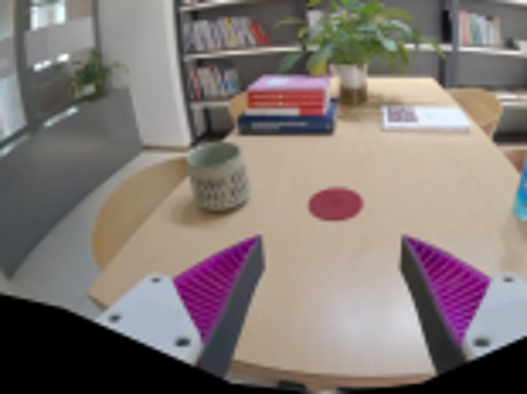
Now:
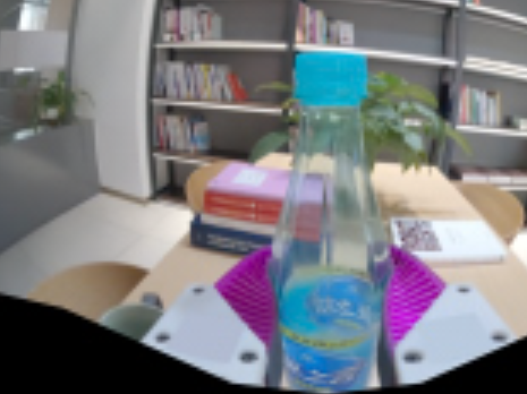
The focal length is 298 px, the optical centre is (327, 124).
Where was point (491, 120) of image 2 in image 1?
[492, 42]
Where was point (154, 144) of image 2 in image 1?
[189, 96]
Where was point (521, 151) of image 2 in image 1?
[525, 71]
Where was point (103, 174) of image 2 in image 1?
[144, 134]
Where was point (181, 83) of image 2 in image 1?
[208, 38]
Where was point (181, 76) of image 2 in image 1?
[207, 32]
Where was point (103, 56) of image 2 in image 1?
[131, 28]
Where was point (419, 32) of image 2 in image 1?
out of view
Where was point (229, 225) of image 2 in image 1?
[266, 113]
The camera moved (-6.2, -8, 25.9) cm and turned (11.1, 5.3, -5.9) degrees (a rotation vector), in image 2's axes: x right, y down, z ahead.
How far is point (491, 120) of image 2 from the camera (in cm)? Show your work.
In image 1: (492, 42)
Lens distortion: too large to triangulate
Depth ≈ 195.0 cm
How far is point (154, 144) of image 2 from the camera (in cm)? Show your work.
In image 1: (189, 96)
Lens distortion: too large to triangulate
Depth ≈ 206.1 cm
